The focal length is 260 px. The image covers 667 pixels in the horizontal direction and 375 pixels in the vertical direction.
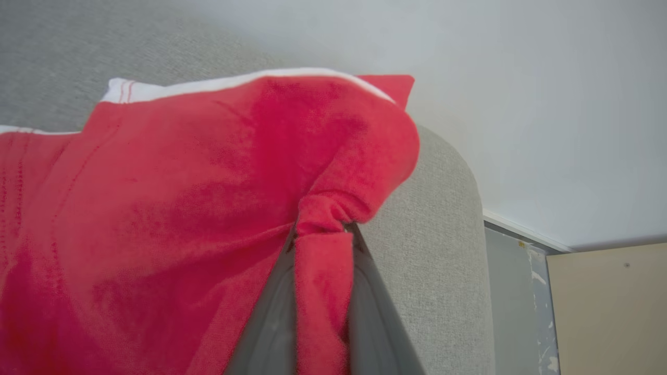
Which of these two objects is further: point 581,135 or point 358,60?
point 581,135

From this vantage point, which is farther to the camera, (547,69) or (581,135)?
(581,135)

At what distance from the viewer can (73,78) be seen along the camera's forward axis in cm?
15.1

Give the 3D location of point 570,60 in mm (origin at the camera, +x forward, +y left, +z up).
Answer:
(302, -292, 182)

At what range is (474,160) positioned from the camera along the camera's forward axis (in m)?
0.484

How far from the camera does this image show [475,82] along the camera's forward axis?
1.125 ft

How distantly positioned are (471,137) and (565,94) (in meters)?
0.132

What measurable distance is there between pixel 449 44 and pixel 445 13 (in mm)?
36

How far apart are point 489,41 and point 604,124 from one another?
25.5 centimetres

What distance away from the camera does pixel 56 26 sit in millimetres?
159

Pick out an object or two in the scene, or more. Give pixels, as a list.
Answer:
- beige panel (610,307)

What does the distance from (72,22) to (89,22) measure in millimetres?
10

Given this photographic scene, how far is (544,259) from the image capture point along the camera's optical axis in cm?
76.0

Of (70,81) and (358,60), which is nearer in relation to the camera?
(70,81)

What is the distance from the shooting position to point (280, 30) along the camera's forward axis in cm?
30.5

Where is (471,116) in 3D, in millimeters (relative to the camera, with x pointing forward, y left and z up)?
(394, -213, 140)

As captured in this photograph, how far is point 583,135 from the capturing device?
40.1 cm

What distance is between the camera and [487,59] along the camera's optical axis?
0.315m
